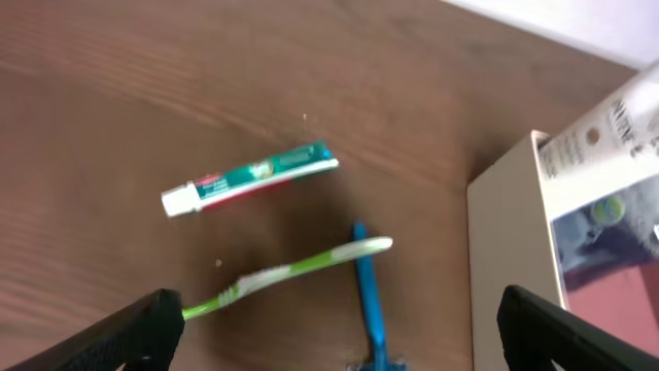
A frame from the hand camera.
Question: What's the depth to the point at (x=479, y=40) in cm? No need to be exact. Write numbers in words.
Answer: forty-seven centimetres

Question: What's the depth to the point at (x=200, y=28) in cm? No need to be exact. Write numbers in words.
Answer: thirty-six centimetres

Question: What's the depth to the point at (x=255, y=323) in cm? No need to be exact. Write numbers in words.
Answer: twenty-three centimetres

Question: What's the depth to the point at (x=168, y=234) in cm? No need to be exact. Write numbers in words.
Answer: twenty-five centimetres

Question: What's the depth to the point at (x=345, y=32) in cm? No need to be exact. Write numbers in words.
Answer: forty-one centimetres

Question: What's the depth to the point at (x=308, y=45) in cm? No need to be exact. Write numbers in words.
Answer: thirty-eight centimetres

